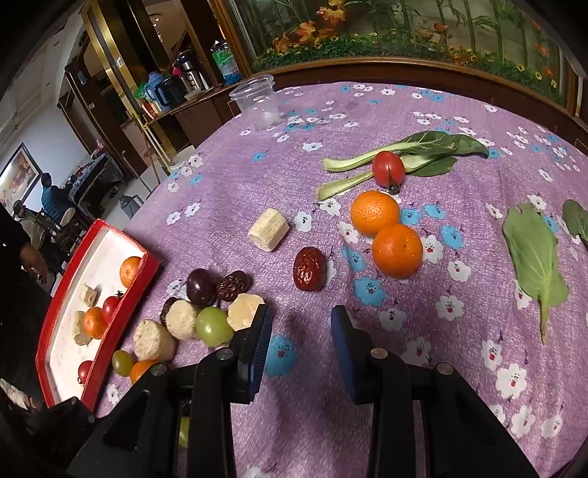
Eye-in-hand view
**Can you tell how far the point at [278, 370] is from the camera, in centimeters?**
Maybe 12.6 centimeters.

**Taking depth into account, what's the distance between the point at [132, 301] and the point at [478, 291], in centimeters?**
The distance is about 29.2 centimeters.

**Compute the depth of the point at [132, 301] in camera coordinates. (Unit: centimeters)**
The camera is 17.4 centimeters from the point at [132, 301].

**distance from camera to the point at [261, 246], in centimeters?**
Estimated at 17.9 centimeters.

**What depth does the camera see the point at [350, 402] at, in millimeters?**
Depth: 105 millimeters.

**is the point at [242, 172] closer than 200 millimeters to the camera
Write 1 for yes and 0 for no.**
0

